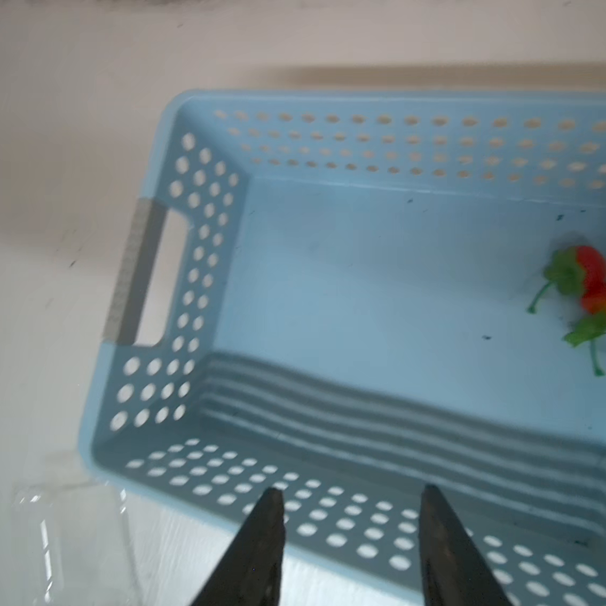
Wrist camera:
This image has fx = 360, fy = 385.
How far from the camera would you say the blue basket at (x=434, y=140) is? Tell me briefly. Its depth is about 209 millimeters.
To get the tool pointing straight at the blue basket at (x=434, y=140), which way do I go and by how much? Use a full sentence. Move the gripper 54 millimeters to the right and 76 millimeters up.
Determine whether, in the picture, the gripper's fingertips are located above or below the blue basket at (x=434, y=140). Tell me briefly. In the picture, the gripper's fingertips are below the blue basket at (x=434, y=140).
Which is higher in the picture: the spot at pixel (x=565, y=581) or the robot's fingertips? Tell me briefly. In the picture, the robot's fingertips appear higher than the spot at pixel (x=565, y=581).
